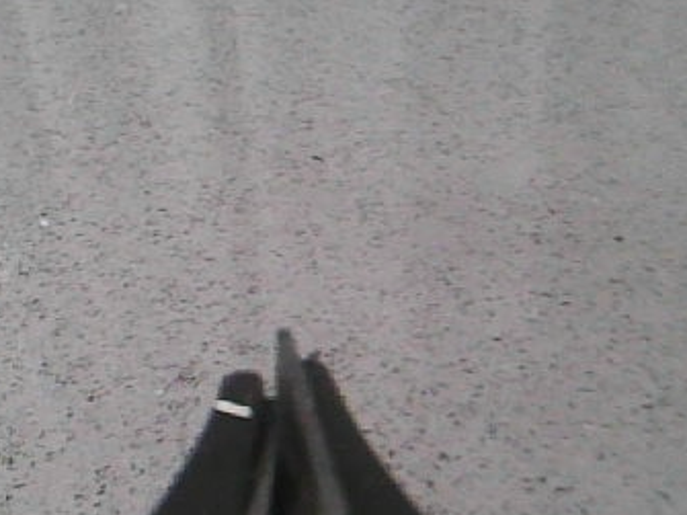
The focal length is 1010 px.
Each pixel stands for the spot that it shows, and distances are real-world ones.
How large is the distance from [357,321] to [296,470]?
0.262m

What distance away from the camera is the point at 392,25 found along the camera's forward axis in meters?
0.527

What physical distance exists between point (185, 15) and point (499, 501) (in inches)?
13.62

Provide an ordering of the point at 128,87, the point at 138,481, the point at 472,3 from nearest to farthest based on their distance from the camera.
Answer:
the point at 138,481 → the point at 128,87 → the point at 472,3

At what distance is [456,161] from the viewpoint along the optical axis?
0.427m

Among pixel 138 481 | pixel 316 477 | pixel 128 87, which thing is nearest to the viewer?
pixel 316 477

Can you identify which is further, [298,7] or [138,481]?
[298,7]

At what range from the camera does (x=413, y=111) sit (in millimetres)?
459

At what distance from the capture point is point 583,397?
1.068 feet

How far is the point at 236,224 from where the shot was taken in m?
0.396

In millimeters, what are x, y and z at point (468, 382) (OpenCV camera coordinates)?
(39, 39, 330)

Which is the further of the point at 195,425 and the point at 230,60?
the point at 230,60

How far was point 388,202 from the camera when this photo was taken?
405mm

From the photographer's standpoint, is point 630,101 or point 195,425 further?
point 630,101

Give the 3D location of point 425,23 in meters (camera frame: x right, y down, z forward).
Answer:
(0.043, -0.123, 0.528)

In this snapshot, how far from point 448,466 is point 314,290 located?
0.088 m

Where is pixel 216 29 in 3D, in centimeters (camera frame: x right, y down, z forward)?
(-6.8, -12.2, 53.0)

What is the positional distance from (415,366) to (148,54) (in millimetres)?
257

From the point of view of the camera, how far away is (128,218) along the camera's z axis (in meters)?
0.400

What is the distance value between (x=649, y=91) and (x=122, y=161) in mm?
239

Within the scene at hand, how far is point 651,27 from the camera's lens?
513 millimetres

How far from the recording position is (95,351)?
0.343m

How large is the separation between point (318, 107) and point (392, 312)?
0.143 metres
